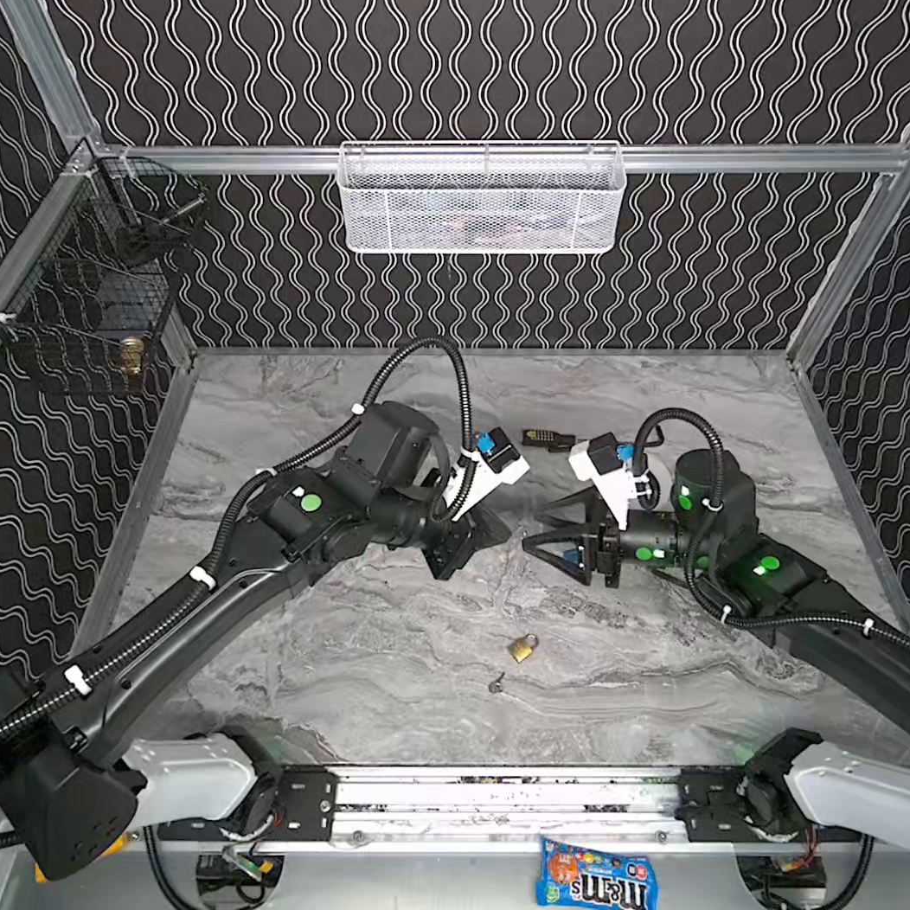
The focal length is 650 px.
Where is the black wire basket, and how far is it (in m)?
(90, 297), 0.951 m
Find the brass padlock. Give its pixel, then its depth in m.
(522, 649), 0.864 m
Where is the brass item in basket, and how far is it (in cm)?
(131, 346), 82.4 cm
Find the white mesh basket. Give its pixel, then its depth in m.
(458, 197), 1.291 m
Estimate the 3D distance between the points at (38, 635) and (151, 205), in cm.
64.9
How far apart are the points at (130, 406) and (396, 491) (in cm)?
69.9
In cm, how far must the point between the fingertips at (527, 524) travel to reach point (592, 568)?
9.5
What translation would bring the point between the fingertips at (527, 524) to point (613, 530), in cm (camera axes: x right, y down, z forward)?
7.7, -0.6, -7.7
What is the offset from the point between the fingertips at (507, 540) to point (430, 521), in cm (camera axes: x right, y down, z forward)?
-7.9, -3.5, -9.3
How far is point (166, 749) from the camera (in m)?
0.549
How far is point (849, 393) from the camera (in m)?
1.125
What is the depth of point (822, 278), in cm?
112.8
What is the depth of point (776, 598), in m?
0.556
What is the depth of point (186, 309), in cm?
118.9
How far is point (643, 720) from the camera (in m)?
0.820
